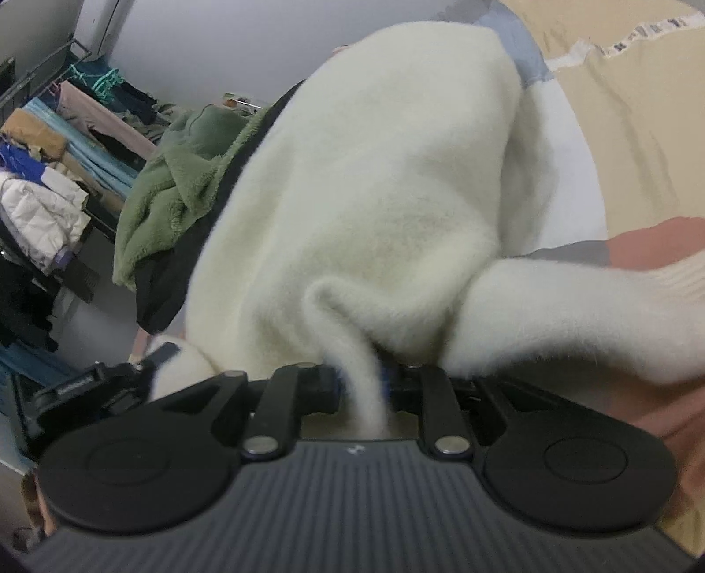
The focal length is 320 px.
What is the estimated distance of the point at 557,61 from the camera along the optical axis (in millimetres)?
224

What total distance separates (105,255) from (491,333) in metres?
2.190

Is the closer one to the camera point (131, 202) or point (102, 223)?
point (131, 202)

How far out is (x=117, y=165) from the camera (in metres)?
1.383

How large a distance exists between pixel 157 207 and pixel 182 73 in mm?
1782

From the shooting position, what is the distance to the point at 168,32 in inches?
55.69

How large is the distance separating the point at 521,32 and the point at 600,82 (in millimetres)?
171

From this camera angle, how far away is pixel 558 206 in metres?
0.152

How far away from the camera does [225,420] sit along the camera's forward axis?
6.7 centimetres

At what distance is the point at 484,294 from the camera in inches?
3.82

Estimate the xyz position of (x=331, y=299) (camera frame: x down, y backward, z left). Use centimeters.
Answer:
(0.9, -10.7, 0.9)

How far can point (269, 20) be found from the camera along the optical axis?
4.517 ft

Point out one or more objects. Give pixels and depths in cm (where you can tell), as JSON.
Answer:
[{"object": "sleeve", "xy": [595, 318]}, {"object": "green fleece garment", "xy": [176, 176], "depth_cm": 64.7}]

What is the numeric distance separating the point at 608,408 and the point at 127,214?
3.022 feet

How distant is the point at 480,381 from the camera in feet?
0.280

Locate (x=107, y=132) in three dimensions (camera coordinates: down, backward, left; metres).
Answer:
(-0.775, -1.303, 1.397)

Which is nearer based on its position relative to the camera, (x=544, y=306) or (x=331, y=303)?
(x=544, y=306)

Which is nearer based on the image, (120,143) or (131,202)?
(131,202)
